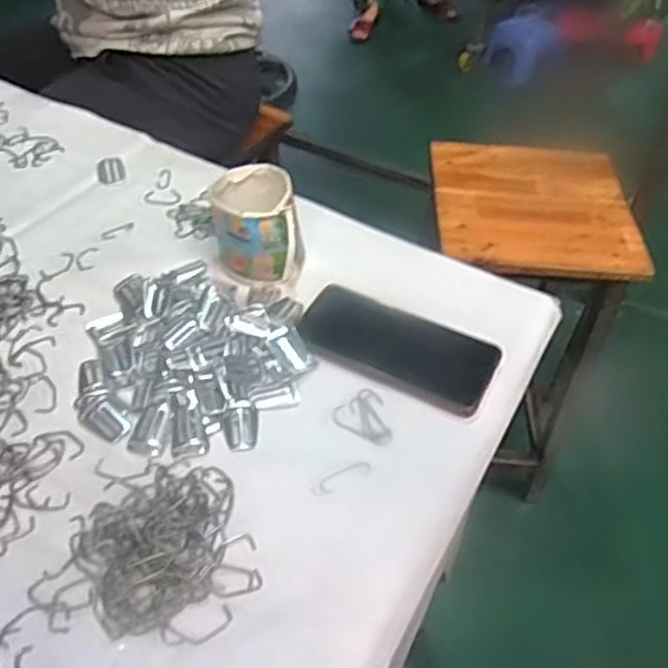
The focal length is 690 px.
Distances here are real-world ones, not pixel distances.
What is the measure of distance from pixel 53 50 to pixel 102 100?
12.2 cm

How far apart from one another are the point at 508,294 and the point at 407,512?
25.2 centimetres

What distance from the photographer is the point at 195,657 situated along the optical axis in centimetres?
41.3

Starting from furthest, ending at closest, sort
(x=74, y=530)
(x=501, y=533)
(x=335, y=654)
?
(x=501, y=533), (x=74, y=530), (x=335, y=654)

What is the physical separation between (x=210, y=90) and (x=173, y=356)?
58.1 centimetres

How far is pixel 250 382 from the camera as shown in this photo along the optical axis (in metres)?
0.558

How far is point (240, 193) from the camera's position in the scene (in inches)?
25.81

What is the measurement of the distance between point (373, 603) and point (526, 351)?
0.259 metres

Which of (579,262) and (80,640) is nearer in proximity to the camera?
(80,640)

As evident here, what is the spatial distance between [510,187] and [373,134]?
147.0 cm

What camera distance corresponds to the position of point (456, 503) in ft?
1.629

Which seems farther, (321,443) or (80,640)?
(321,443)

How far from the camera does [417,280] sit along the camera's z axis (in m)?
0.660

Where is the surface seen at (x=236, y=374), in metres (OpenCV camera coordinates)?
(-0.079, 0.033, 0.559)

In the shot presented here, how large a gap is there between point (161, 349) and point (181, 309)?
1.99 inches

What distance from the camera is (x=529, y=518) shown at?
1.326 metres

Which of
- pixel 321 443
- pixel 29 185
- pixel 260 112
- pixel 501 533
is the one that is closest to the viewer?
pixel 321 443

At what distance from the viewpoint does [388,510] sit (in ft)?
1.606

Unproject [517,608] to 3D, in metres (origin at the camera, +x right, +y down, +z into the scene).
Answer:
(0.312, 0.465, 1.170)

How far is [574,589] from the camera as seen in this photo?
1.279m

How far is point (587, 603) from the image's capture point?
4.150 ft

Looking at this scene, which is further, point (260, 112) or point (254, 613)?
point (260, 112)

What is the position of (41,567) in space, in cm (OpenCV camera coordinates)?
(-19.0, 15.1, 44.8)
